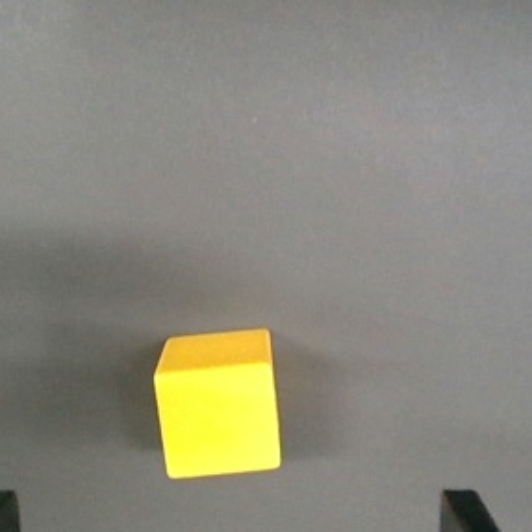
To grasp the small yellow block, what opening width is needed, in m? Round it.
The estimated width of the small yellow block is 0.05 m.
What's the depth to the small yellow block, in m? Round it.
From where the picture was taken, the small yellow block is about 0.30 m away.
